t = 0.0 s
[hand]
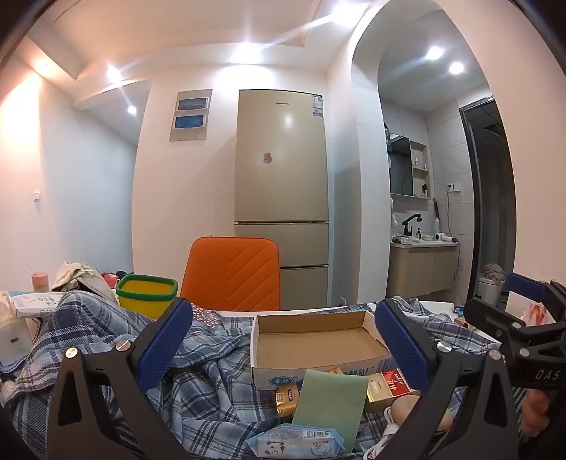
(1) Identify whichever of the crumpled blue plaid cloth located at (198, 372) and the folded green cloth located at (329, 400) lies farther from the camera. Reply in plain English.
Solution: The crumpled blue plaid cloth, I'd say.
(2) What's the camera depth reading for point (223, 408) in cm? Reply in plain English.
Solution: 18.8 cm.
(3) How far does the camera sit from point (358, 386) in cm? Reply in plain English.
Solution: That's 17.7 cm.
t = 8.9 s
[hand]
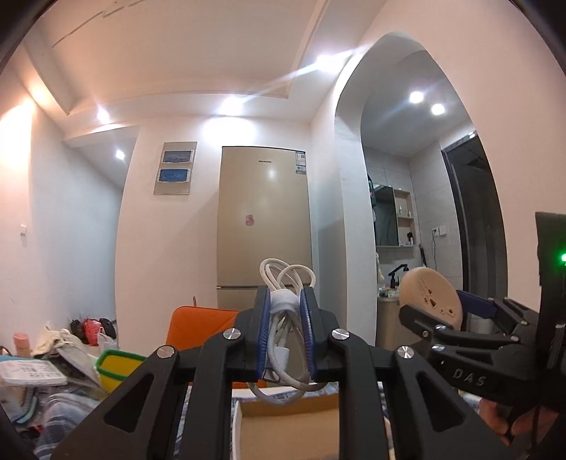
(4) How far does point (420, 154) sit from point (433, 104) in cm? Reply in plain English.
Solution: My estimate is 76.6 cm.
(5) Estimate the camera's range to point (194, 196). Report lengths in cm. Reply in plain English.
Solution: It's 163.1 cm away.
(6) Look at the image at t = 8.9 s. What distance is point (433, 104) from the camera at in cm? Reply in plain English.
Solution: Point (433, 104) sits about 131.1 cm away.
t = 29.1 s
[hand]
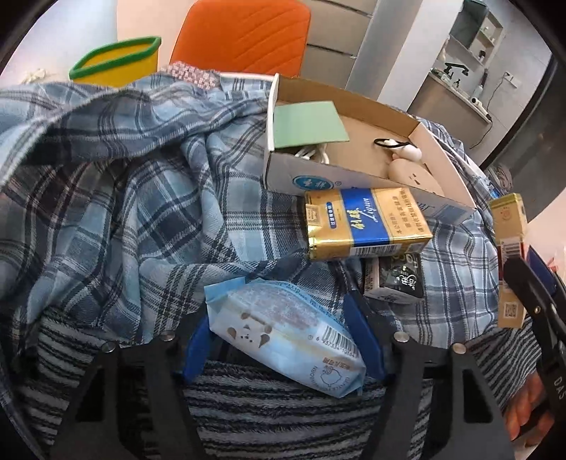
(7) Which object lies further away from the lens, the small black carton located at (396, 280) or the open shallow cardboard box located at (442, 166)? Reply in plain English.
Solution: I think the open shallow cardboard box.
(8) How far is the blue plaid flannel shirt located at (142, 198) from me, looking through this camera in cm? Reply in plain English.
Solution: Somewhere near 13.7 cm.
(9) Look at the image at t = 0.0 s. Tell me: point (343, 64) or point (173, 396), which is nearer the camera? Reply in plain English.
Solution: That would be point (173, 396).
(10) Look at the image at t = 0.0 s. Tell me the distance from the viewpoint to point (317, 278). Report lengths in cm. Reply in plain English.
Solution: 122.2 cm from the camera.
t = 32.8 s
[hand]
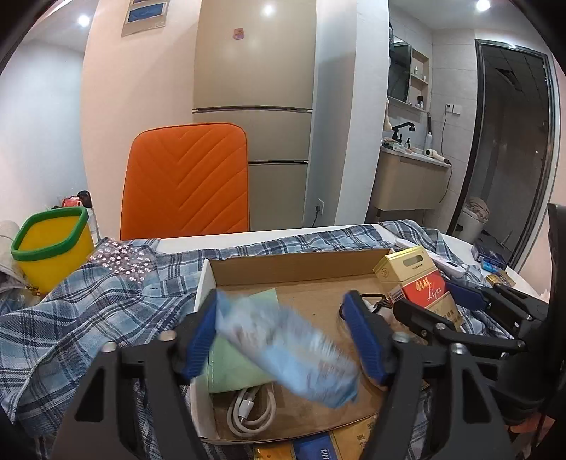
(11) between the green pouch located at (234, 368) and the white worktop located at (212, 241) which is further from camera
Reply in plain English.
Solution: Probably the white worktop.
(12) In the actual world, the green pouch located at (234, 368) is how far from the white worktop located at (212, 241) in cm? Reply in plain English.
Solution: Somewhere around 23.0 cm.
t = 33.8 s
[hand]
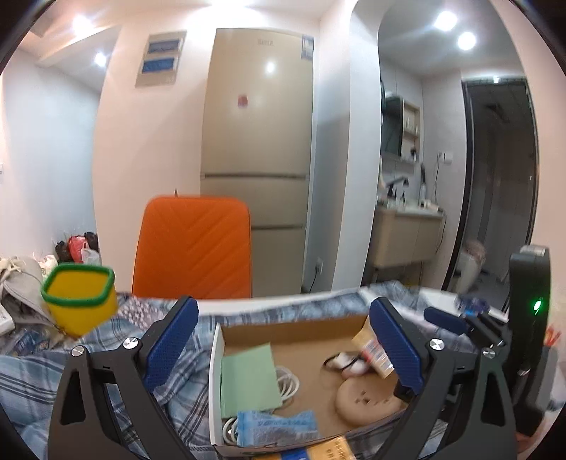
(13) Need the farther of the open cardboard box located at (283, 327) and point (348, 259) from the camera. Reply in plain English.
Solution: Point (348, 259) is farther.
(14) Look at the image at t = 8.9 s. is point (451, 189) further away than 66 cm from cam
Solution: yes
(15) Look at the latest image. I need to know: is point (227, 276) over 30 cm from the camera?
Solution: yes
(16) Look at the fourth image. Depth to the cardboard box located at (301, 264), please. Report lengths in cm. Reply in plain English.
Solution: Maybe 25.6 cm.
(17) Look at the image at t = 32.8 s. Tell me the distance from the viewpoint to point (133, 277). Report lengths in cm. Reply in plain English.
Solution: Roughly 22.3 cm.
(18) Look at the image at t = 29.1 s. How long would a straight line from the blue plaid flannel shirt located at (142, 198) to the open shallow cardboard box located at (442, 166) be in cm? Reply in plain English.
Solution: It's about 34.8 cm.
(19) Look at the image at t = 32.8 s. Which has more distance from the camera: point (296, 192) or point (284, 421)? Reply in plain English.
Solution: Point (296, 192) is further.
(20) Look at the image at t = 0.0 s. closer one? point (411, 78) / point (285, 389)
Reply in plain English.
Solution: Point (285, 389), by the look of it.
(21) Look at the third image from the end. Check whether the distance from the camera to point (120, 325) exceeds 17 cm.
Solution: no
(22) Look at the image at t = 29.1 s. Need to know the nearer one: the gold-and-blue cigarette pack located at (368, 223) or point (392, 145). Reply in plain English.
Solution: That's the gold-and-blue cigarette pack located at (368, 223).
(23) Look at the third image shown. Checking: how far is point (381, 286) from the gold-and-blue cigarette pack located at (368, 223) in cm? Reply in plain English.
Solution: Around 4.3 cm.
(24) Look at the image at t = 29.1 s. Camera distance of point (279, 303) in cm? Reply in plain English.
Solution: The camera is 9.4 cm from point (279, 303).
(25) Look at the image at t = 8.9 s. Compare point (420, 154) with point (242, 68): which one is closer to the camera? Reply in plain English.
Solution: Point (242, 68) is closer.
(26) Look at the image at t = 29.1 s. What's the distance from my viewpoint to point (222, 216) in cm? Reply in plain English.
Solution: About 15.7 cm.
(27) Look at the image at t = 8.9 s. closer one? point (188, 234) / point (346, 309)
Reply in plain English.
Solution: The nearer one is point (346, 309).
